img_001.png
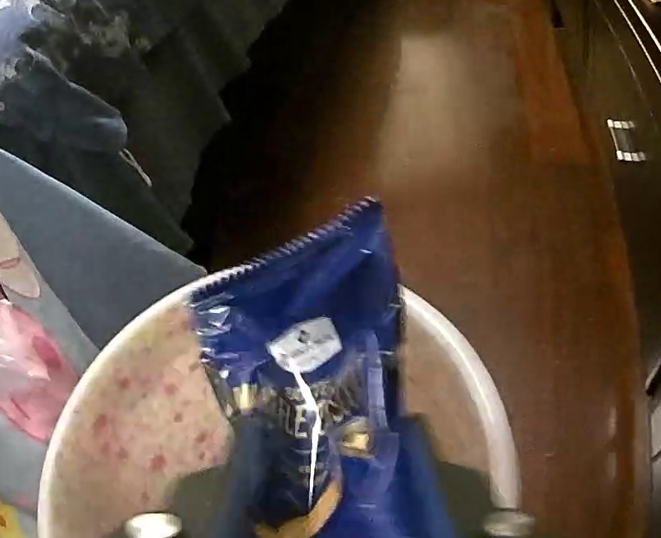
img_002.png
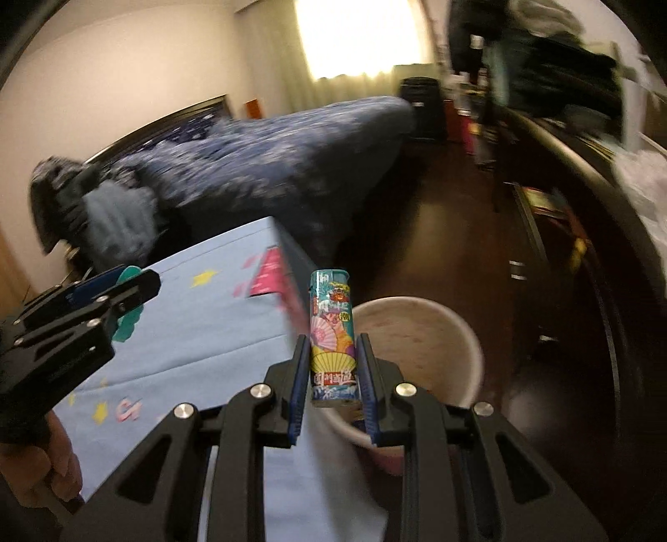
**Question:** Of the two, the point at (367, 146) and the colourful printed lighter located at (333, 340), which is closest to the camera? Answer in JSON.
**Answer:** {"result": "colourful printed lighter located at (333, 340)"}

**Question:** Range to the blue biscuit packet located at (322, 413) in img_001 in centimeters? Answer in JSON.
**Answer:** {"result_cm": 11.5}

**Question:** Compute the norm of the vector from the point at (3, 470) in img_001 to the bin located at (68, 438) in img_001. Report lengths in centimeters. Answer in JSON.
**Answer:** {"result_cm": 4.0}

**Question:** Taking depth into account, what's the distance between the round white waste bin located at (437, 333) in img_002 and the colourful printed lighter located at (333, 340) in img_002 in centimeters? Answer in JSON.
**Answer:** {"result_cm": 30.2}

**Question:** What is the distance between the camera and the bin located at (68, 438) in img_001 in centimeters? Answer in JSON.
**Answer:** {"result_cm": 22.0}

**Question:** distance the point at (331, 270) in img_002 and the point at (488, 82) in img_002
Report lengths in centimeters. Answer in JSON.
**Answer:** {"result_cm": 180.4}

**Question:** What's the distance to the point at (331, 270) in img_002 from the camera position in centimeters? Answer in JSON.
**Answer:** {"result_cm": 14.9}

